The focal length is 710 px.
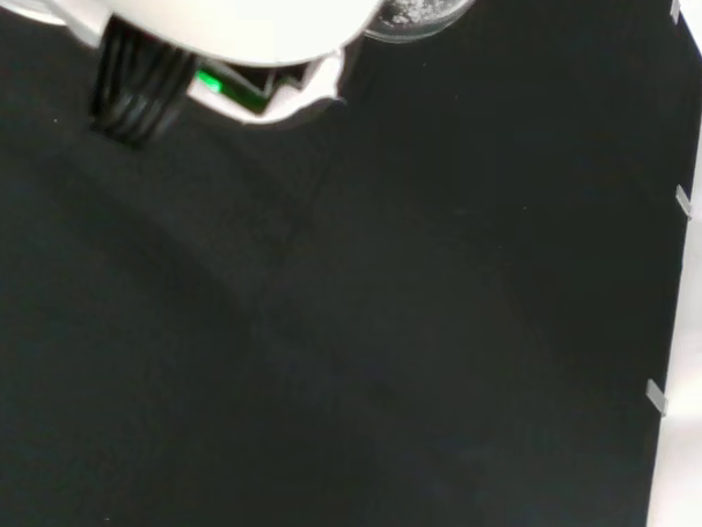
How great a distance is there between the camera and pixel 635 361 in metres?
0.712

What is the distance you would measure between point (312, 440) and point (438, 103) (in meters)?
0.267

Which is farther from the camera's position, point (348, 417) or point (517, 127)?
point (517, 127)

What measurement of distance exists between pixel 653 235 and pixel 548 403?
0.304 m

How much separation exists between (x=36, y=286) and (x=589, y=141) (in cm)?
55.9

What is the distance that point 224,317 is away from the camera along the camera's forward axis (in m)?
0.364

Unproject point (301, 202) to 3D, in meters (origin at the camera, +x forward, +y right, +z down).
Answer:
(0.412, -0.029, -0.036)

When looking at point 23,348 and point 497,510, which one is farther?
point 497,510

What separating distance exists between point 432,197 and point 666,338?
0.414 metres

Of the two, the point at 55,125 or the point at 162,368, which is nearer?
the point at 55,125

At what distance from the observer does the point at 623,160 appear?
756 mm

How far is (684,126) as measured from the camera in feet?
2.957

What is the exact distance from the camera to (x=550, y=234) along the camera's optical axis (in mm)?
623

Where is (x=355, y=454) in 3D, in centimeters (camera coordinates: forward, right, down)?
(41.9, 0.2, 11.3)

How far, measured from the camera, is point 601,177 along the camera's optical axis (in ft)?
2.331

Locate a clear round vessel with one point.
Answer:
(423, 8)

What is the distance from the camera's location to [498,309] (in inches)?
21.58

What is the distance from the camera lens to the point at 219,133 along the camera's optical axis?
37.6 cm
